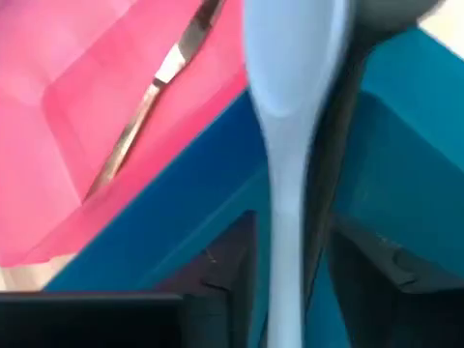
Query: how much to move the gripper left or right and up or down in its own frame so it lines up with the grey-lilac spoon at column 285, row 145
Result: 0.3 centimeters to the left, then 2.2 centimeters up.
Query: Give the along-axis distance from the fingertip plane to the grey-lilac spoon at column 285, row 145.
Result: ~2.4 centimeters.
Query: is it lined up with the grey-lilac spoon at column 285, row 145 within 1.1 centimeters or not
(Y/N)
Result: N.
